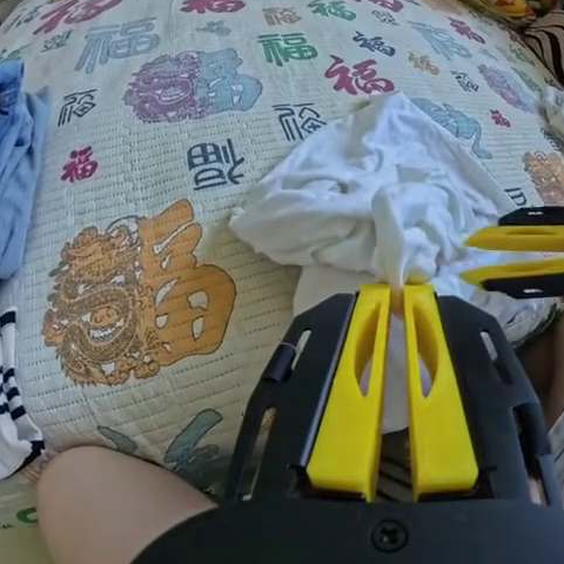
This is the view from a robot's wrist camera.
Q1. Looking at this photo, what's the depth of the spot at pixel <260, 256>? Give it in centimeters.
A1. Approx. 43.7cm.

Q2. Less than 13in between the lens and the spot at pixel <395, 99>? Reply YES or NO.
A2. NO.

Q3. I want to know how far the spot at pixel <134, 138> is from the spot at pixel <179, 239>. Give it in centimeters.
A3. Approx. 20.5cm.

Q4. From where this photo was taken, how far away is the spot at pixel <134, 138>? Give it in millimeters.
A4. Approx. 490mm.

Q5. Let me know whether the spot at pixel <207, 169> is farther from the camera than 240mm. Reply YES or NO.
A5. YES.

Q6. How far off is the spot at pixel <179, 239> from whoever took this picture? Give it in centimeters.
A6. Approx. 43.3cm.

